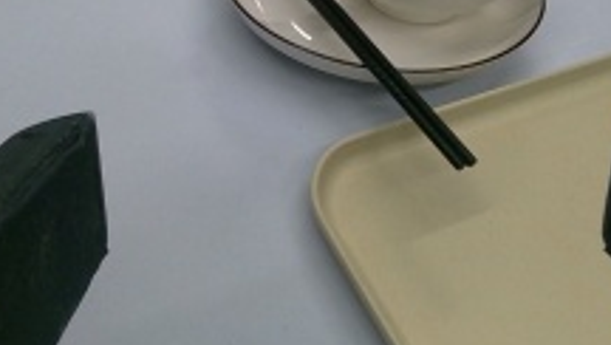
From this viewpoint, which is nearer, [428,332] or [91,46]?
[428,332]

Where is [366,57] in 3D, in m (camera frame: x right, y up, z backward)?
(0.027, 0.052, -0.276)

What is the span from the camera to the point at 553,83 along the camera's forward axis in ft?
1.028

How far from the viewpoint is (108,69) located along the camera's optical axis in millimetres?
309

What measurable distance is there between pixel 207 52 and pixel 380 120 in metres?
0.100

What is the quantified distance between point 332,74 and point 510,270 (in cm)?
13.2

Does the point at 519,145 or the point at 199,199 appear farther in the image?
the point at 519,145

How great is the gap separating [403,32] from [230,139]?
0.395 feet

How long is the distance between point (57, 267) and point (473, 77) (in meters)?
0.281

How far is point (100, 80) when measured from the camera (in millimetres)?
304

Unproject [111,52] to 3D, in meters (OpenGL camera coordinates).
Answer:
(-0.103, 0.064, -0.318)

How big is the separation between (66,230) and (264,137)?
0.206 meters

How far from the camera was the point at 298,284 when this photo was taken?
9.46 inches

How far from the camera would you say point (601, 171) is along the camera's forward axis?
11.32 inches

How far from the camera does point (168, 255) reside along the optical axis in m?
0.244

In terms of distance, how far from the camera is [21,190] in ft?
0.241

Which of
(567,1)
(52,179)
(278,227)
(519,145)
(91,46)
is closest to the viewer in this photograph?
(52,179)

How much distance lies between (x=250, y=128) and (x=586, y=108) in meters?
0.172

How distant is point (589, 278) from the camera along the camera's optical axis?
0.250 m

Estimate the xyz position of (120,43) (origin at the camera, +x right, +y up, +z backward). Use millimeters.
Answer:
(-100, 69, -323)

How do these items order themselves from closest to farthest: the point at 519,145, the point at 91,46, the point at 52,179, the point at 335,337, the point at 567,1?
the point at 52,179 < the point at 335,337 < the point at 519,145 < the point at 91,46 < the point at 567,1

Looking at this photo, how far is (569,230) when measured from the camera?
0.264 metres

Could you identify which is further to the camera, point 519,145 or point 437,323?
point 519,145
